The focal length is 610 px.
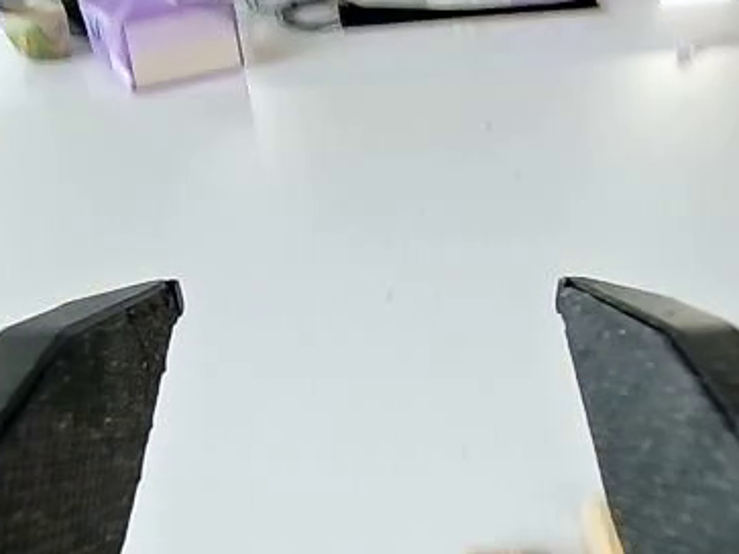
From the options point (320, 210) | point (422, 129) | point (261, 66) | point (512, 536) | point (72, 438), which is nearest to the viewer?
point (72, 438)

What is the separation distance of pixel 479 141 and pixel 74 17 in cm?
41.8

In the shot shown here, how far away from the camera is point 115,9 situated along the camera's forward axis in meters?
0.473

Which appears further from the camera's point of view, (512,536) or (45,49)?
(45,49)

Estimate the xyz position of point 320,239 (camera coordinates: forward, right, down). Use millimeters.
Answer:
(321, -25, -20)

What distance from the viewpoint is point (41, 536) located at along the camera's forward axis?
6.2 cm

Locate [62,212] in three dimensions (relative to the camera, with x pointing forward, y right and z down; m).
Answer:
(0.339, -0.171, -0.036)

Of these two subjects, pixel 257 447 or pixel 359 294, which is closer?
pixel 257 447

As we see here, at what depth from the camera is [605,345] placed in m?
0.083

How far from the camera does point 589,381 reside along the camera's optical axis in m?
0.088

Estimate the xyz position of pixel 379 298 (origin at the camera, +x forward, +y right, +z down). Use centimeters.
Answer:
(28.4, 0.5, 1.0)

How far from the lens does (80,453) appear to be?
7.0 cm

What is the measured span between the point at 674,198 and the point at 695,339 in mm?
318

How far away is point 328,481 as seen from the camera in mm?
212

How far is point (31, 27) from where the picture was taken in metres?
0.512

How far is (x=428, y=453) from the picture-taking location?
0.727 ft

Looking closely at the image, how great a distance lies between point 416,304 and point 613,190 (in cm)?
15.5

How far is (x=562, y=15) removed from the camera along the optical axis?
63.4 cm

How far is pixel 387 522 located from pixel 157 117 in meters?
0.347

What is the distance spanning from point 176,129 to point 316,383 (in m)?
0.258

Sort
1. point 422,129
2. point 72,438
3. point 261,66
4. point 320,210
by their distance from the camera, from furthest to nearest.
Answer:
point 261,66 > point 422,129 > point 320,210 > point 72,438

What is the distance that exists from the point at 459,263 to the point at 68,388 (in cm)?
25.0

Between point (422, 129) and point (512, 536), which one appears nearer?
point (512, 536)
